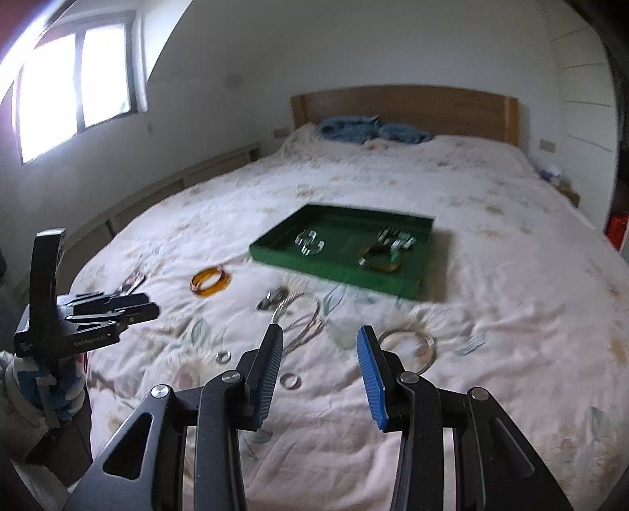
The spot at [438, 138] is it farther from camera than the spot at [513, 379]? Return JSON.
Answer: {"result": true}
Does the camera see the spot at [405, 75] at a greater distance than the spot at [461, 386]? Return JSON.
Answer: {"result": true}
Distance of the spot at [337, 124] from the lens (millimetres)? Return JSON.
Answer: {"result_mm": 1428}
